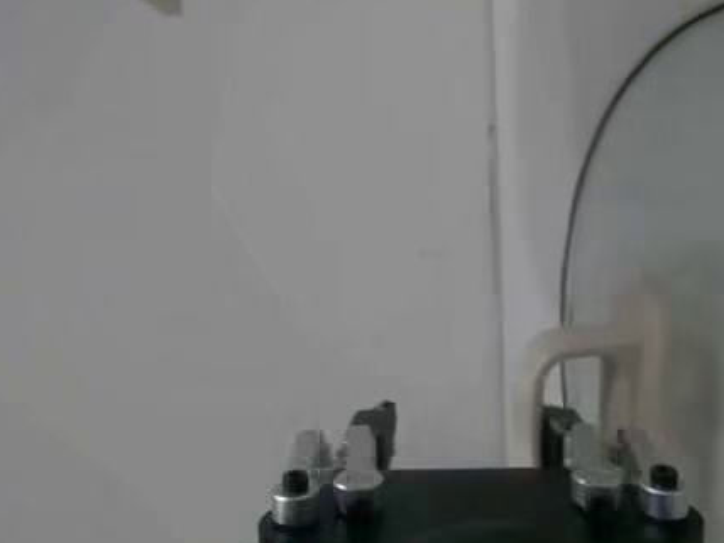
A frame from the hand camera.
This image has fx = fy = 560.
farther one between the point at 120,148 and the point at 652,95: The point at 120,148
z offset the point at 384,371 from the point at 545,56: 0.197 meters
spatial distance the point at 484,403 to the point at 120,148: 0.408 meters
